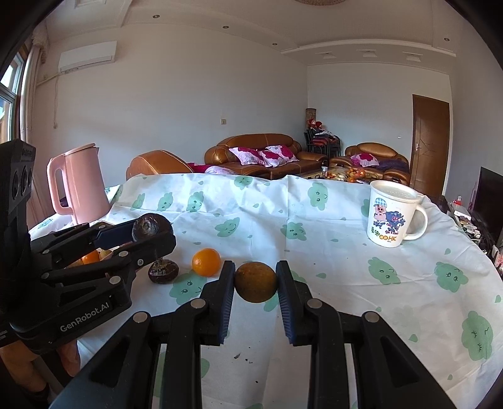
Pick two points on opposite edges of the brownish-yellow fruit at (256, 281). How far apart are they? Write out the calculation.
True size ≈ 2.5 cm
Edges: (256, 261), (256, 303)
Size in pixels = 303 - 261 = 42 px
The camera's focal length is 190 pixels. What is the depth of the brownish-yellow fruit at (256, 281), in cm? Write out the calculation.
Depth = focal length · true size / size in pixels = 190 · 2.5 / 42 = 11.3 cm
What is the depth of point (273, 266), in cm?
24.1
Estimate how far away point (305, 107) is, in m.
4.069
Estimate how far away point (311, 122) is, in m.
3.922
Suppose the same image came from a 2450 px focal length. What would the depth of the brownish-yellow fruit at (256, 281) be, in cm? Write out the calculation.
Depth = focal length · true size / size in pixels = 2450 · 2.5 / 42 = 145.8 cm
